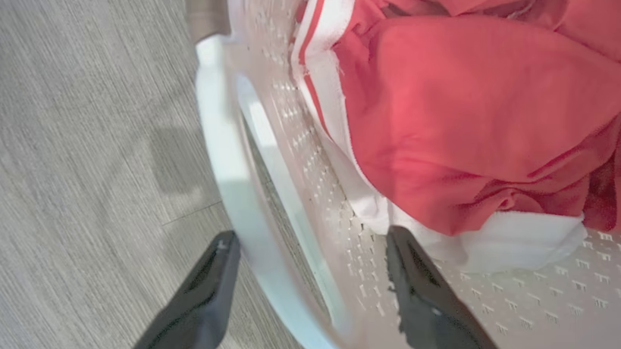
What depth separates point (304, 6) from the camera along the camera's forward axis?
0.608ft

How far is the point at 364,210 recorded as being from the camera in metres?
0.206

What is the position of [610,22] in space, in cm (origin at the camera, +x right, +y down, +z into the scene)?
(14.7, -7.5, 17.5)

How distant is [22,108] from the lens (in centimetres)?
26.9

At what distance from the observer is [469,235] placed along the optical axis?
0.666 ft

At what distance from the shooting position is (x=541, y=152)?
191 mm

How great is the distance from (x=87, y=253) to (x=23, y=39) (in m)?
0.160

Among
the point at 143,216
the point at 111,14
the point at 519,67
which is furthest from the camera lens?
the point at 143,216

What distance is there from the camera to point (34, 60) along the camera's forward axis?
262mm

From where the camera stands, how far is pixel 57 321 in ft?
0.992

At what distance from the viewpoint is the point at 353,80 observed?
19.5 cm

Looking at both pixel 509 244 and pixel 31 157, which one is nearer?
pixel 509 244

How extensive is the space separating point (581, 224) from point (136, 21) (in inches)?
11.91

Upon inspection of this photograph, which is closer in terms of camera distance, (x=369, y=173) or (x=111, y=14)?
(x=369, y=173)

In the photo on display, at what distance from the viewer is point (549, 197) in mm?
203

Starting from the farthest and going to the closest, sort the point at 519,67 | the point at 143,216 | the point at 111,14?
the point at 143,216
the point at 111,14
the point at 519,67

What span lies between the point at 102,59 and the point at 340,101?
0.575 feet

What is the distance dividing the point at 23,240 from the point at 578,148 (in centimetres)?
38.7

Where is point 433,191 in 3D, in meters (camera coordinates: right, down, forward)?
(0.067, 0.010, 0.199)

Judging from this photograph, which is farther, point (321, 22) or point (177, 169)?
point (177, 169)

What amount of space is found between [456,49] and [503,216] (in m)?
0.092

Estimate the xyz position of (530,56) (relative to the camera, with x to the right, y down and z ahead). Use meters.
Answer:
(0.108, -0.058, 0.180)

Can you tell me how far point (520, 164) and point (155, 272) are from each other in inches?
10.42
